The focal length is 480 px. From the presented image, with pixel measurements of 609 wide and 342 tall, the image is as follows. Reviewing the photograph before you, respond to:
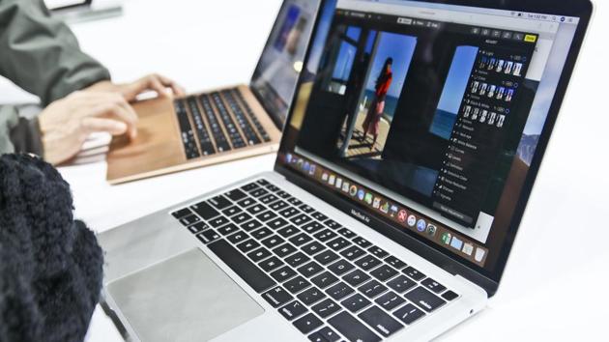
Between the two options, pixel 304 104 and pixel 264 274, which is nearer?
pixel 264 274

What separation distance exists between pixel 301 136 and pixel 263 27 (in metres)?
0.65

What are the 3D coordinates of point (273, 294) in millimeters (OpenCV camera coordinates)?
(-27, 104, 402)

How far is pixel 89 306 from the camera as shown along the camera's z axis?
27cm

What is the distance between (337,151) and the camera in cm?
55

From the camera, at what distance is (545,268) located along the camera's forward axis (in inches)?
17.7

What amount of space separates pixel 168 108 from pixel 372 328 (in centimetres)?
64

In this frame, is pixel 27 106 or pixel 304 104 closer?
pixel 304 104

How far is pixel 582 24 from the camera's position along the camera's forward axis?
362 millimetres

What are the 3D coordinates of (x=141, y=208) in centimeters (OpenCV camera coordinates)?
(-21, 5, 61)

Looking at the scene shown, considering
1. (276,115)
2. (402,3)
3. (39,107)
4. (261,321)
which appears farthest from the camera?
(39,107)

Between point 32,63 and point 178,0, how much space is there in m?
0.50

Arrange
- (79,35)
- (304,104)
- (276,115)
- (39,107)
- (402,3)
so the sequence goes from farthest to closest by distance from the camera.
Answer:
(79,35), (39,107), (276,115), (304,104), (402,3)

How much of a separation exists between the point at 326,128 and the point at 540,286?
280 millimetres

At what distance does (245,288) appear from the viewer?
16.3 inches

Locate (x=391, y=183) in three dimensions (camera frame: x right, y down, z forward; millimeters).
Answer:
(88, 12, 483)

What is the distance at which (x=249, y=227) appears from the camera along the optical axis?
1.65ft

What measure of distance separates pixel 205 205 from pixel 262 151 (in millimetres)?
179

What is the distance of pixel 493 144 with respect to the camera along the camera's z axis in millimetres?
402

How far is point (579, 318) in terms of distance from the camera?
1.29 feet

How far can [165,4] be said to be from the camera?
1314 millimetres

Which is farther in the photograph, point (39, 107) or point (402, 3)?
point (39, 107)

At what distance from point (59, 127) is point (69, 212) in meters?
0.54
